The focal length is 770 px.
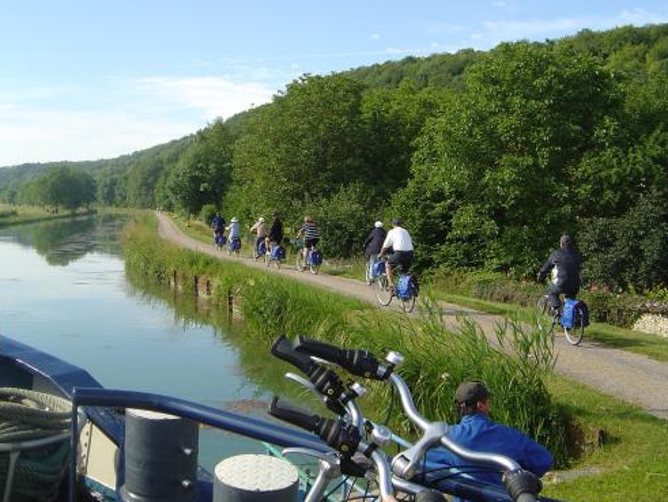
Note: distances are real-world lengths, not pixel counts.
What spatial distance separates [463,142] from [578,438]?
15026 millimetres

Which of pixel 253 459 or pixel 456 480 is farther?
pixel 253 459

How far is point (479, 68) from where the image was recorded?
21809 mm

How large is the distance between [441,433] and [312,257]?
19.2m

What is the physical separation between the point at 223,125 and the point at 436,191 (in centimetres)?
4064

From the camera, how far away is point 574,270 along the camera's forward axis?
11.0m

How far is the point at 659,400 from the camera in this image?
7.99 metres

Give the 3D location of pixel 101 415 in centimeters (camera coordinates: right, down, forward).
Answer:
(-126, 89, 417)

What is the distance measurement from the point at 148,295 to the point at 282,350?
2175 cm

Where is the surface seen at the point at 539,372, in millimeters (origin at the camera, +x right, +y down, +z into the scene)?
(2084, 1227, 7817)

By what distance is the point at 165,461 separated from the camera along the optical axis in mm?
3175

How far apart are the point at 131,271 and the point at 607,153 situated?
58.6 ft

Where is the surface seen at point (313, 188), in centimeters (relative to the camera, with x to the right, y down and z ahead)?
(-82, -250, 3066)

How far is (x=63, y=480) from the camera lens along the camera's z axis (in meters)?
3.62

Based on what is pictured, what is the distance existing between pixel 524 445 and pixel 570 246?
8.77 m

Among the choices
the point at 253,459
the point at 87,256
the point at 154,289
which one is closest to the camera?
the point at 253,459

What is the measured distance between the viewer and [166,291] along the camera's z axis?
23.8 m

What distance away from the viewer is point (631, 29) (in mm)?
71372

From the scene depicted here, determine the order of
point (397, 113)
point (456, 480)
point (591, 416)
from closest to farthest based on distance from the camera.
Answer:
point (456, 480)
point (591, 416)
point (397, 113)

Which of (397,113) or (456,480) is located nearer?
(456,480)

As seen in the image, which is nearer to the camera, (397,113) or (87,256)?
(397,113)

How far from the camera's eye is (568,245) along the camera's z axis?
437 inches

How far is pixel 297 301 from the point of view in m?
13.9
